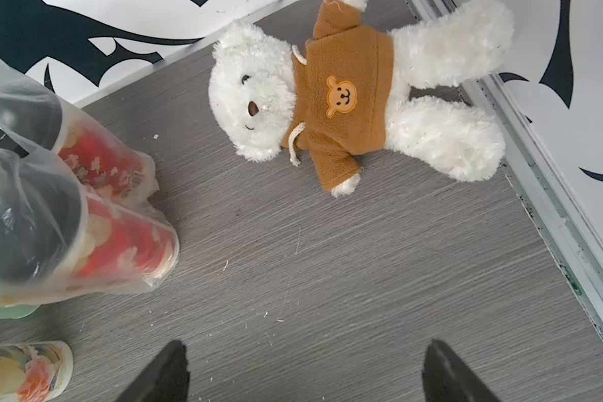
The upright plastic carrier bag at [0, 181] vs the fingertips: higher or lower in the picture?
higher
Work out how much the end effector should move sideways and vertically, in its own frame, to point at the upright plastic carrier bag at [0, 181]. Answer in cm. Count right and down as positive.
(-20.6, 2.3)
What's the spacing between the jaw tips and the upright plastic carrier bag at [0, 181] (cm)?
24.6
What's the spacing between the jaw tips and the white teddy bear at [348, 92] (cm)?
28.6
